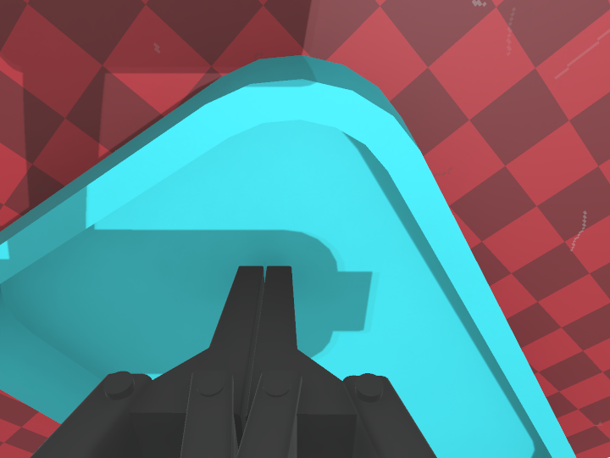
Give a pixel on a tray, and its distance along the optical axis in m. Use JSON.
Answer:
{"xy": [270, 215], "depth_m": 0.098}

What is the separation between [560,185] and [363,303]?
0.056 metres

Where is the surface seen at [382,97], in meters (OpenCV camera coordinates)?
(0.014, -0.024, 0.078)

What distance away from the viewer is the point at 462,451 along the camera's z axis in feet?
0.525

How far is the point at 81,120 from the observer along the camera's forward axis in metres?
0.088

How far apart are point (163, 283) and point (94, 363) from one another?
0.140 feet

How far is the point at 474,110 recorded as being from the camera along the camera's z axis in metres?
0.087

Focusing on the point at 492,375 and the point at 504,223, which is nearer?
the point at 504,223

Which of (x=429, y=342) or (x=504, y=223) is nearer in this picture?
(x=504, y=223)

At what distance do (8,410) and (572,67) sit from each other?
0.644ft

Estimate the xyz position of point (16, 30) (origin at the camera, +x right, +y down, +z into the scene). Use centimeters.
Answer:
(-5.4, -3.7, 7.8)

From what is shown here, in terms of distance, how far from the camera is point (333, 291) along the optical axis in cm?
11.2

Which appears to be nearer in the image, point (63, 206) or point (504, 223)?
point (63, 206)

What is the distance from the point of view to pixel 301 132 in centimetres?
8.7

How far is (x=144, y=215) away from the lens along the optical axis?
0.098 metres

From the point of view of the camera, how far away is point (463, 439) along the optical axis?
0.510 ft

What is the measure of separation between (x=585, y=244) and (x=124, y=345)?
0.429 ft

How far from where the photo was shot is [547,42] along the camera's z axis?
0.262 feet
